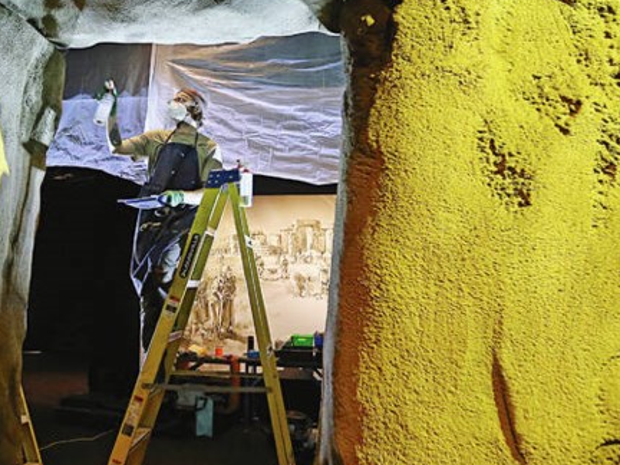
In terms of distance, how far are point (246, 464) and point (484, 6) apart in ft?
12.7

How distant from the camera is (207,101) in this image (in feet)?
14.4

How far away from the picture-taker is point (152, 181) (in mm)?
3734

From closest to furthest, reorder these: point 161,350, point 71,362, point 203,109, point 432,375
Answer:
1. point 432,375
2. point 161,350
3. point 203,109
4. point 71,362

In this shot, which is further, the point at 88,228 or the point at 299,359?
the point at 88,228

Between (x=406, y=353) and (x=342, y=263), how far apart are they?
0.74ft

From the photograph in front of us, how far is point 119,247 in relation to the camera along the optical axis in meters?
7.02

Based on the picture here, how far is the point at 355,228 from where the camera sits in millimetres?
1456

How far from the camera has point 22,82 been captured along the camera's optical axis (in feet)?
6.43

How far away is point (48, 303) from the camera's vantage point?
9.12 metres

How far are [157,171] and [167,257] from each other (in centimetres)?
52

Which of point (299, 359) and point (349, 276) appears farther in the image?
point (299, 359)

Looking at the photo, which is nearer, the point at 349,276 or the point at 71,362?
the point at 349,276

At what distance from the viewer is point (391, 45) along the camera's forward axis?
58.3 inches

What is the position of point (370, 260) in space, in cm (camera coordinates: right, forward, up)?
(11, 141, -5)

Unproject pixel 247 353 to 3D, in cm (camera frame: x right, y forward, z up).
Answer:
(-42, 468, -78)

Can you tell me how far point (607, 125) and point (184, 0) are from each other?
3.62 ft

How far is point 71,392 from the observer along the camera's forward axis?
680 centimetres

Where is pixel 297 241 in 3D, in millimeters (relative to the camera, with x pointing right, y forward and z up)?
(-109, 5420, -63)

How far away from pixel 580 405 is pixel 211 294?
4407 millimetres

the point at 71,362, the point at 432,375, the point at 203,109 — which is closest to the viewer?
the point at 432,375

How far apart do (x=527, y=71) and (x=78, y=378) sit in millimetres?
7170

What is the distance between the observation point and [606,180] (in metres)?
1.44
